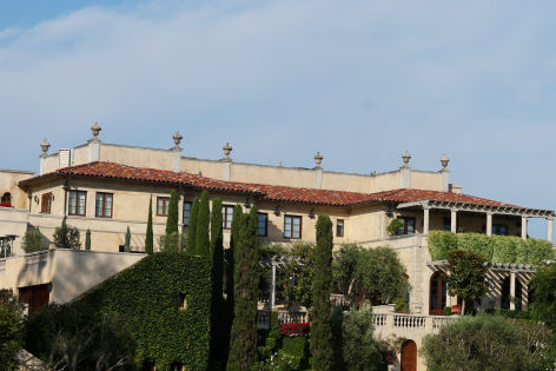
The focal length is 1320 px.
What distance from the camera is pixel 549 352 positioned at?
174 feet

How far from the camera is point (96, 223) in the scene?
60466 millimetres

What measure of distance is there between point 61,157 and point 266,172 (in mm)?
10655

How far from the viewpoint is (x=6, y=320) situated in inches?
1545

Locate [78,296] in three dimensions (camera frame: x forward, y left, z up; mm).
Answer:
(50287, 7368, -4101)

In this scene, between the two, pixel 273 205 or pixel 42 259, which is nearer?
pixel 42 259

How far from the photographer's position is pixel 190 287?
51.4 meters

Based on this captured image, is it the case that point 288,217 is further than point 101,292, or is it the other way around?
point 288,217

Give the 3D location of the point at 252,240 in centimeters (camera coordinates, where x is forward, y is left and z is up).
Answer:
(5136, 96, -213)

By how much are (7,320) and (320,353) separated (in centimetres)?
1522

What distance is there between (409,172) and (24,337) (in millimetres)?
28476

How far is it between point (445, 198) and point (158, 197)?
14167 mm

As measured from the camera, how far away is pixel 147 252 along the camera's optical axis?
52.1 meters

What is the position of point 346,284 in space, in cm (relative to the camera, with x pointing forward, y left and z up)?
(6058, -315, -452)

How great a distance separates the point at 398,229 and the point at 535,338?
43.4ft

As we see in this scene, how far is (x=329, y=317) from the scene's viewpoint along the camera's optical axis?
51.1 meters

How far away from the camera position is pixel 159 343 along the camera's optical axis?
5030 centimetres

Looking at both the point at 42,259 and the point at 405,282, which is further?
the point at 405,282

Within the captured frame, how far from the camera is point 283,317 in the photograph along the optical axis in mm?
56748

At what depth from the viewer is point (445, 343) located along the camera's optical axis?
5091cm

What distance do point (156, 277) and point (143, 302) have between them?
42.3 inches
